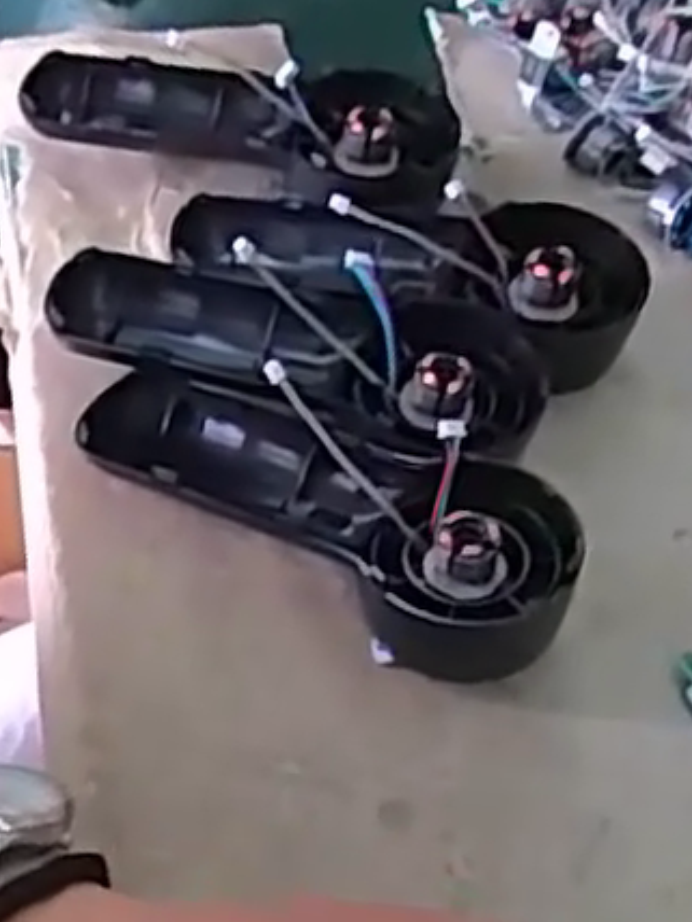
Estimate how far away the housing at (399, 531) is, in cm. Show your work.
Edges: (76, 440), (579, 580)
True size: about 15.1 cm
Size in pixels = sqrt((579 - 76)^2 + (580 - 440)^2) = 522 px
Focal length: about 1420 px
Depth = focal length * true size / size in pixels = 1420 * 15.1 / 522 = 41.1 cm
